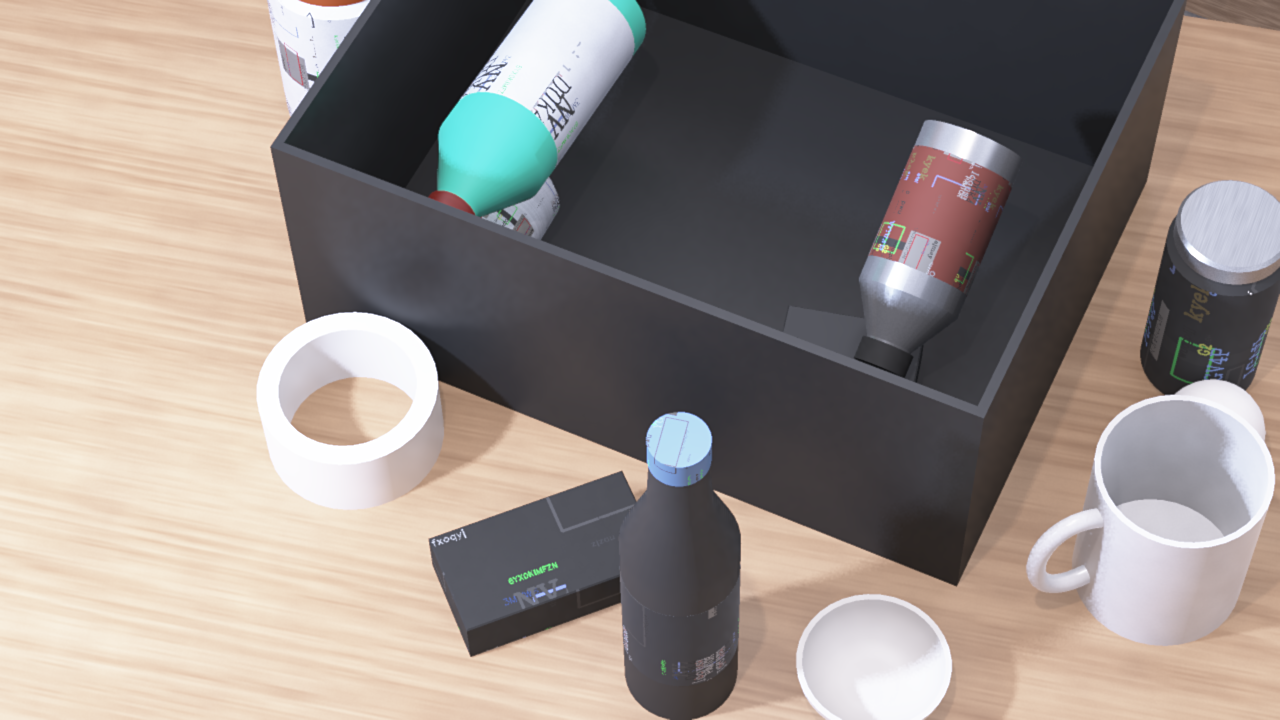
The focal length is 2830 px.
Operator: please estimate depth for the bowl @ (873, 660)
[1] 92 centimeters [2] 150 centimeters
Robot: [2] 150 centimeters
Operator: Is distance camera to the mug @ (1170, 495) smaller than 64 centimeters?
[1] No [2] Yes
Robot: [1] No
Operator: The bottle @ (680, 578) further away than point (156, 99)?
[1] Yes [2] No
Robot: [2] No
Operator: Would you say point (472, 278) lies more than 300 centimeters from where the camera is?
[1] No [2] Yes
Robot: [1] No
